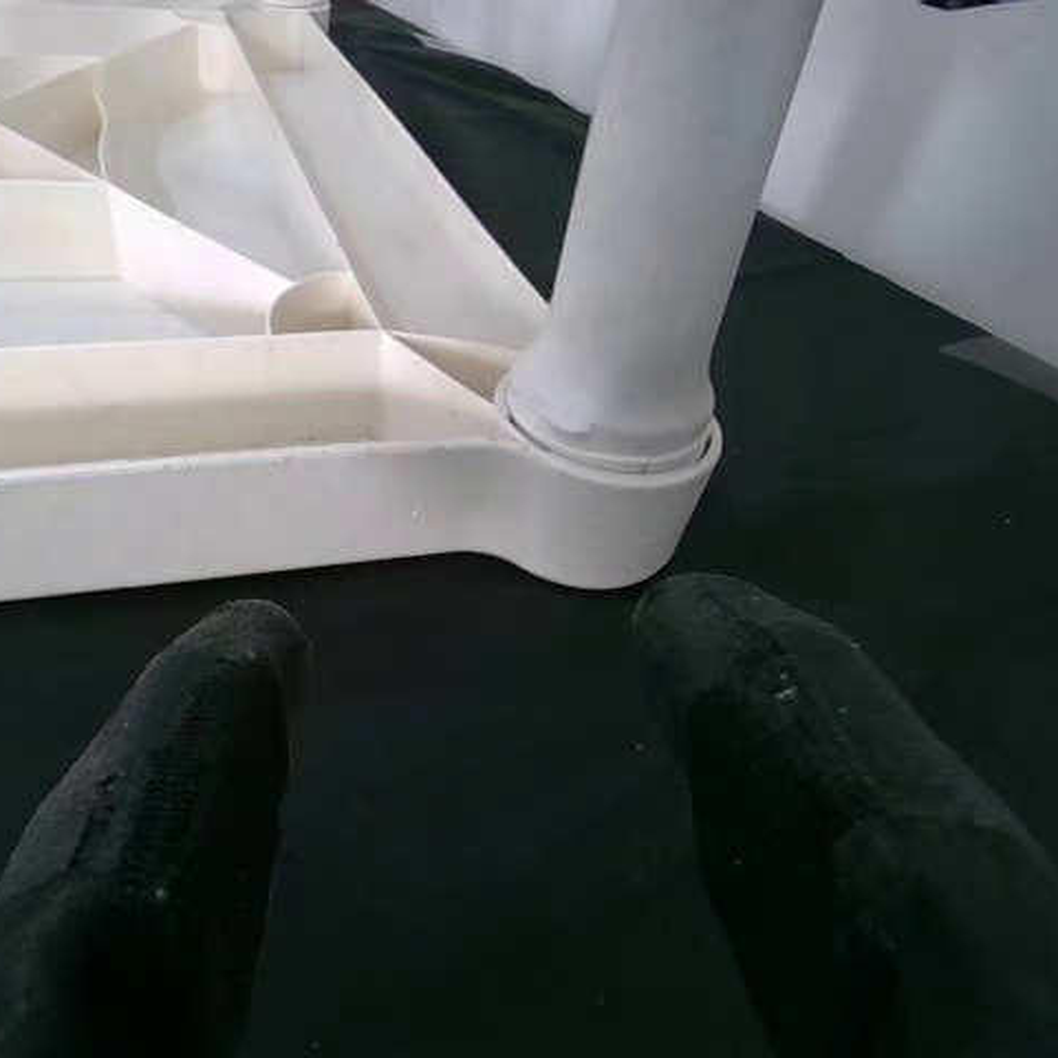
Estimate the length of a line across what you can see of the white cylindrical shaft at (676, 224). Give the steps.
Real size ≈ 3.3 cm
Edges: (576, 198), (744, 243)
Size in the image = √((744 - 576)² + (243 - 198)²) = 174 px
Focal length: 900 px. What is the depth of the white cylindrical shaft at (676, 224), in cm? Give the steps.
Distance from the camera = focal length · real size / size in the image = 900 · 3.3 / 174 = 17.1 cm
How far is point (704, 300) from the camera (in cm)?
17.5
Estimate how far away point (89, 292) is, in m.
0.292
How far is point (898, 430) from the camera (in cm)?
29.1
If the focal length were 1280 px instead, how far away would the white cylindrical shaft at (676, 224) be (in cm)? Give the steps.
Distance from the camera = focal length · real size / size in the image = 1280 · 3.3 / 174 = 24.3 cm
